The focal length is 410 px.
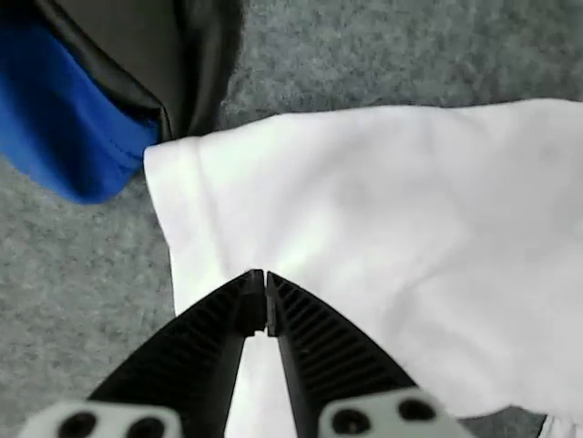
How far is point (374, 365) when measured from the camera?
0.292 ft

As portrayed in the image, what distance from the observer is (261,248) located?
18.1 centimetres

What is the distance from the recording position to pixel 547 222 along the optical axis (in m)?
0.175

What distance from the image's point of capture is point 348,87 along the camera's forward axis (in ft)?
0.517

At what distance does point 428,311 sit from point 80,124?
0.166 metres

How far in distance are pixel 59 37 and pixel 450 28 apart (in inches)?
5.42

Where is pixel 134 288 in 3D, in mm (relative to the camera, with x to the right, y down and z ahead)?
(-67, 34, 190)

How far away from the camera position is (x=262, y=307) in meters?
0.121

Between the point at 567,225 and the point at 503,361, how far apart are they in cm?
7.4

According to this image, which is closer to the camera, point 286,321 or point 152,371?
point 152,371

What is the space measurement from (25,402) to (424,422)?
0.227 meters

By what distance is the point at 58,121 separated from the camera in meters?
0.145

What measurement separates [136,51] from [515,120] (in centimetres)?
14.4

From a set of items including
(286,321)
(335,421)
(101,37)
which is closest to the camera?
(335,421)

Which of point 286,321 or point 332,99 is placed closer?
point 286,321

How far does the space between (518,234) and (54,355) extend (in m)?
0.224

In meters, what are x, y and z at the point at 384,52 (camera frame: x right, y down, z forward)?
(0.039, -0.060, 0.153)

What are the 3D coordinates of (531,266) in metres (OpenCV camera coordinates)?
(0.111, 0.023, 0.183)

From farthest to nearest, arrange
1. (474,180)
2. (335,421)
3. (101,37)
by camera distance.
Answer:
1. (474,180)
2. (101,37)
3. (335,421)

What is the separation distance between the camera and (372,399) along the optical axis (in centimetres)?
7.7

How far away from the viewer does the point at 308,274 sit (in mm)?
186

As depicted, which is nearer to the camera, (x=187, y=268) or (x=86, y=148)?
(x=86, y=148)

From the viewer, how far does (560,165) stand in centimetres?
16.7
